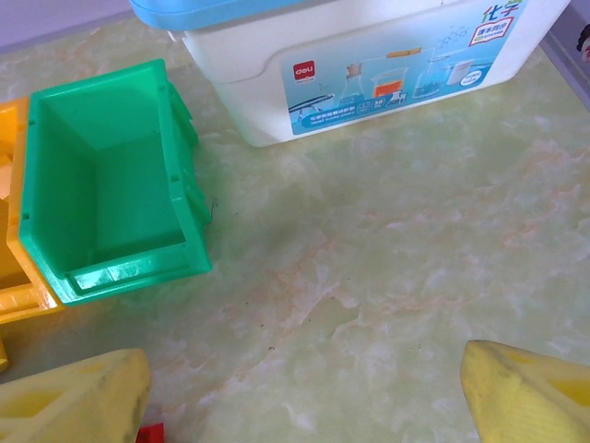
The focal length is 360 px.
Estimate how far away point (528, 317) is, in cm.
27.0
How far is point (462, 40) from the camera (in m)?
0.270
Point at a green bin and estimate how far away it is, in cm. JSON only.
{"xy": [121, 271], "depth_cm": 27.6}
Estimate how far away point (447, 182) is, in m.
0.319
